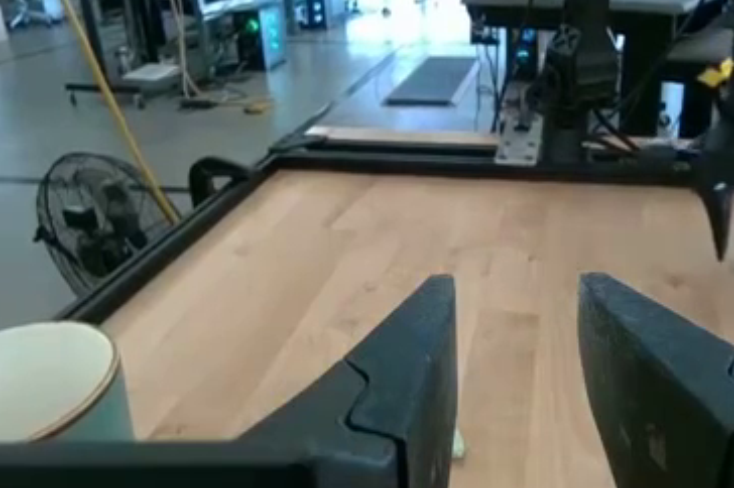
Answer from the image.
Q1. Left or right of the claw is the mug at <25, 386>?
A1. Left.

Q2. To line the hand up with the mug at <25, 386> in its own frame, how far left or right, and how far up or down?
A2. 19.1 cm to the left; 11.9 cm down.

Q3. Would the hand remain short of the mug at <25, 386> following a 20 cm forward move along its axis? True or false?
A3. False.

